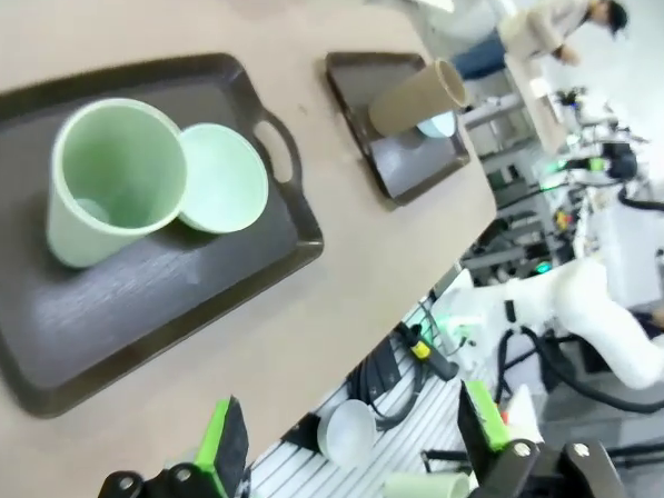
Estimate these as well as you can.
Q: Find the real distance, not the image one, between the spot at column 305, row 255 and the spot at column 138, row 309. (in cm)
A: 21.3
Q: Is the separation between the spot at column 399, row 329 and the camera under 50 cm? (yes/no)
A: No.
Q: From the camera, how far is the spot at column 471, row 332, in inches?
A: 37.0
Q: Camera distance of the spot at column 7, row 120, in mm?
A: 283
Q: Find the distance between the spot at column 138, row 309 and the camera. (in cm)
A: 34.6
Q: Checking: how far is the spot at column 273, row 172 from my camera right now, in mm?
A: 499
